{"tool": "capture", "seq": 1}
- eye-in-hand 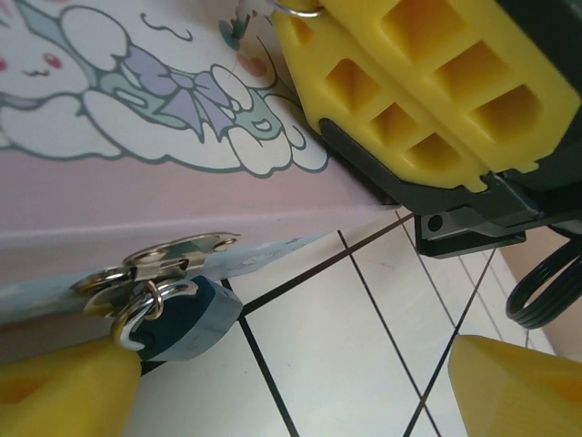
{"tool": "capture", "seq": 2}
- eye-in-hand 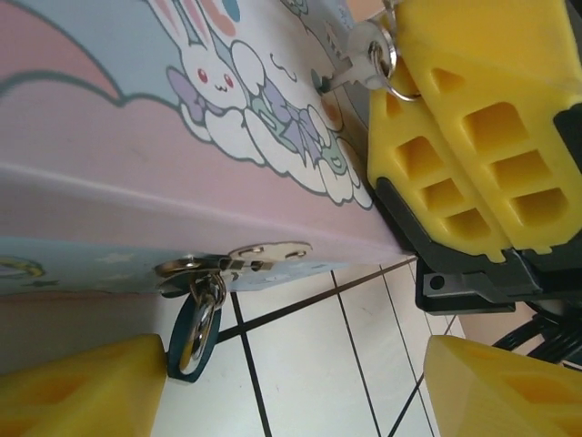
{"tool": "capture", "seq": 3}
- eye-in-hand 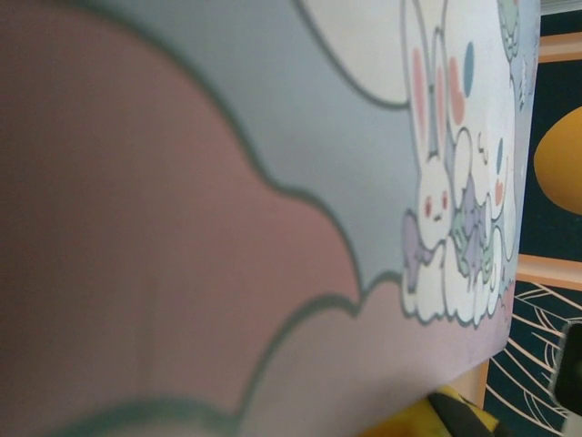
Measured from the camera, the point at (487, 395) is 0.573 m away.
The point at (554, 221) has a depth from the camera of 0.549 m.
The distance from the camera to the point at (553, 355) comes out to 0.537 m.
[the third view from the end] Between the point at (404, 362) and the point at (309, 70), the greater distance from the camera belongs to the point at (404, 362).
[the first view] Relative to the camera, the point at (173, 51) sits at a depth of 0.065 m.
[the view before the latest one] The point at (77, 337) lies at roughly 0.097 m from the camera.
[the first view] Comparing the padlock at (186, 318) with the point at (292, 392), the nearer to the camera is the padlock at (186, 318).
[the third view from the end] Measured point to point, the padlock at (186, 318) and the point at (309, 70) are 0.064 m apart.
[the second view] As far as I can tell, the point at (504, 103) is 0.078 m from the camera.
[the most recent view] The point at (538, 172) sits 0.563 m from the camera.
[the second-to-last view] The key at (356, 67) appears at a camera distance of 0.083 m.
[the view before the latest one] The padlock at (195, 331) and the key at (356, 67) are 0.072 m apart.
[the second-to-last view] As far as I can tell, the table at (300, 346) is 0.183 m from the camera.
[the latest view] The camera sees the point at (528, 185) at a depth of 0.569 m.
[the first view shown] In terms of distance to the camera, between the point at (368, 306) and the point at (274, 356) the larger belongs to the point at (368, 306).
